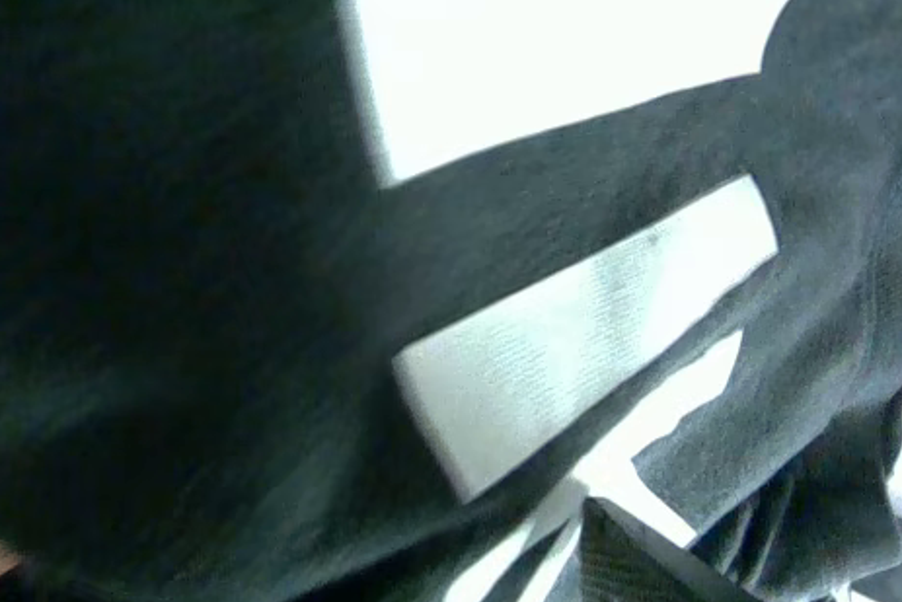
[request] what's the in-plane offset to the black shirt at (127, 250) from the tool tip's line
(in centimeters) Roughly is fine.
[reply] 3 centimeters to the left, 5 centimeters up
